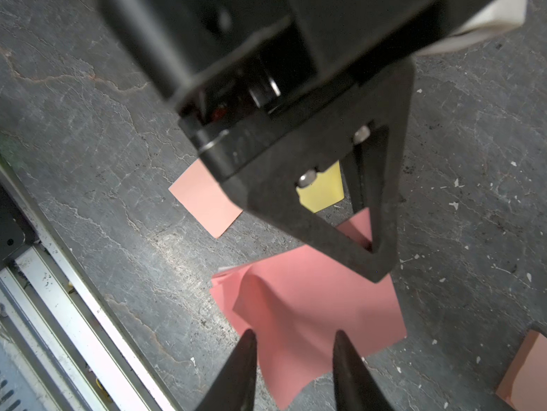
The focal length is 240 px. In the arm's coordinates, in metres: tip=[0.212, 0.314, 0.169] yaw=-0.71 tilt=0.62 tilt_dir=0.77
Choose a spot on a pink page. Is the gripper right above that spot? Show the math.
Pink page: pixel (197, 191)
Spot straight below the gripper: (289, 280)
Error right in the picture ≈ -0.100 m
Error up in the picture ≈ 0.088 m
Picture right, in the arm's axes = (cos(yaw), sin(yaw)) = (cos(-0.71), sin(-0.71)) = (0.758, -0.652)
Picture up, in the arm's axes = (-sin(yaw), cos(yaw)) = (0.652, 0.758)
Move = error right × picture right + error up × picture up = -0.100 × (0.758, -0.652) + 0.088 × (0.652, 0.758) = (-0.018, 0.132) m
New position = tip + move = (0.212, 0.314) + (-0.018, 0.132) = (0.194, 0.446) m
Length of the move = √((-0.018)² + 0.132²) = 0.133 m
Lined up (within 0.02 m)? 0.133 ≥ 0.02, so no
